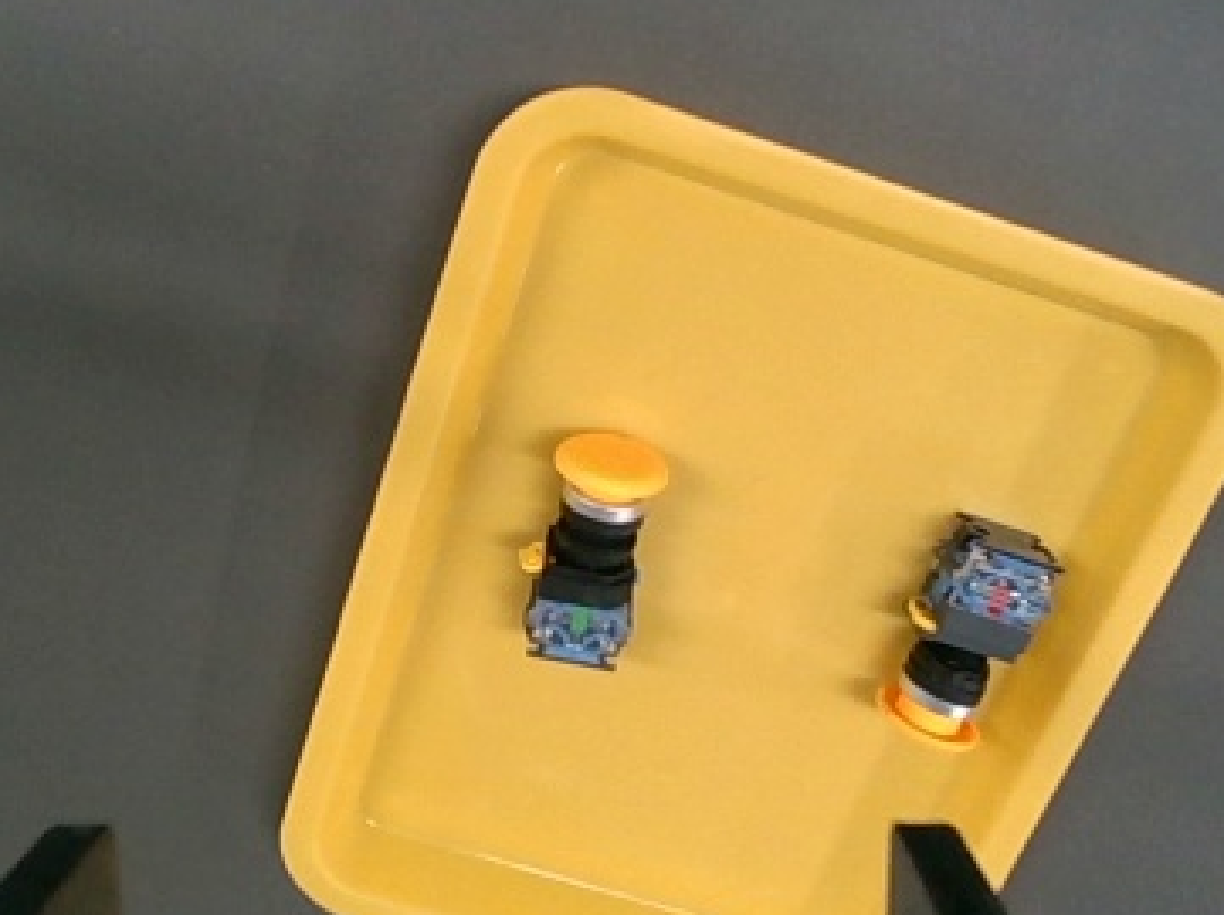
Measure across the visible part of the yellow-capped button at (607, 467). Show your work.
Real size ≈ 3.7 cm
Edges: (557, 467), (666, 467)
Size in pixels = 666 - 557 = 109 px
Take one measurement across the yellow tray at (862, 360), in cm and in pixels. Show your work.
Real size ≈ 26.2 cm
Edges: (385, 471), (1096, 708)
Size in pixels = sqrt((1096 - 385)^2 + (708 - 471)^2) = 749 px
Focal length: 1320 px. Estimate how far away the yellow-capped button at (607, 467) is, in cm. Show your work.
Depth = focal length * real size / size in pixels = 1320 * 3.7 / 109 = 44.8 cm
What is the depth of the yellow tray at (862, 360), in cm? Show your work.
Depth = focal length * real size / size in pixels = 1320 * 26.2 / 749 = 46.2 cm
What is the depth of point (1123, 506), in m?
0.451
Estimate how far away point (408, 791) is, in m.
0.519
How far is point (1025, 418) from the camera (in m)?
0.454
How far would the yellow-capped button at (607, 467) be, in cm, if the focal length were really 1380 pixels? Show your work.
Depth = focal length * real size / size in pixels = 1380 * 3.7 / 109 = 46.8 cm
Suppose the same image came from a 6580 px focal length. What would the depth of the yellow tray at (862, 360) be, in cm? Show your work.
Depth = focal length * real size / size in pixels = 6580 * 26.2 / 749 = 230.2 cm
